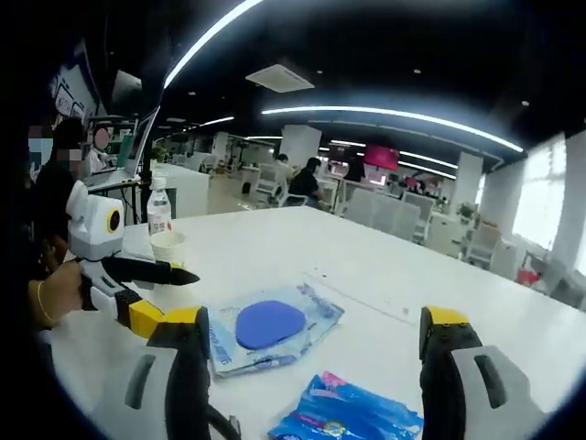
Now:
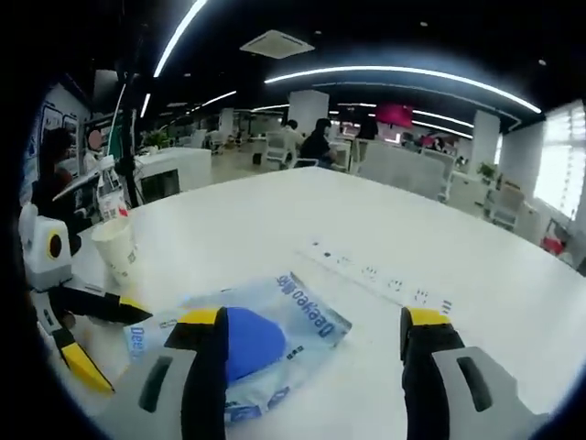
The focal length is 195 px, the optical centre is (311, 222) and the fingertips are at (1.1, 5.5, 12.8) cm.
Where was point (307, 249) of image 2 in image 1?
[310, 271]
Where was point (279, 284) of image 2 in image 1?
[298, 289]
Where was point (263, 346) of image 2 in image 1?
[292, 321]
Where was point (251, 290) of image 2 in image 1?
[280, 291]
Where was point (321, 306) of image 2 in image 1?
[327, 301]
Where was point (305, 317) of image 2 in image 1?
[317, 307]
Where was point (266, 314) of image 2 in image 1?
[293, 305]
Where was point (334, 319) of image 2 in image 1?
[335, 308]
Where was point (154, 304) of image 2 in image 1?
[205, 300]
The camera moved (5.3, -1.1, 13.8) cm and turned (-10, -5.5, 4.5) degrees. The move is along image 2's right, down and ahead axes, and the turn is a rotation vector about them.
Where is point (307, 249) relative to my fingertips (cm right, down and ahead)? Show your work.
Same point in image 1: (310, 271)
Lens distortion: small
Without the rotation = (310, 271) rotated by (10, 5.5, -4.5) degrees = (331, 235)
Disparity in x = 331 - 307 = 24 px
Pixels from centre = 331 - 311 = 20 px
Depth = (focal length · move right - pixels from centre · move ahead) / disparity = (195 · 5.3 - 20 · 13.8) / 24 = (1033.5 - 276) / 24 = 757.5 / 24 = 31.6 cm
Right of the camera = (x - centre x) · depth / focal length = (307 - 311) · 31.6 / 195 = -0.6 cm
Down from the camera = (y - centre y) · depth / focal length = (249 - 222) · 31.6 / 195 = 4.4 cm
From the fingertips = (right, down, depth) - fingertips = (-0.6, 4.4, 31.6) - (1.1, 5.5, 12.8) = (-1.7, -1.1, 18.8) cm
Between the fingers? no
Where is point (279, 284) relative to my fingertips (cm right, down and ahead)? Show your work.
Same point in image 1: (298, 289)
Lens distortion: small
Without the rotation = (298, 289) rotated by (10, 5.5, -4.5) degrees = (321, 253)
Disparity in x = 321 - 279 = 42 px
Pixels from centre = 321 - 311 = 10 px
Depth = (focal length · move right - pixels from centre · move ahead) / disparity = (195 · 5.3 - 10 · 13.8) / 42 = (1033.5 - 138) / 42 = 895.5 / 42 = 21.3 cm
Right of the camera ≈ -3.6 cm
Down from the camera ≈ 7.0 cm
From the fingertips = (right, down, depth) - fingertips = (-3.6, 7.0, 21.3) - (1.1, 5.5, 12.8) = (-4.7, 1.5, 8.5) cm
Between the fingers? no
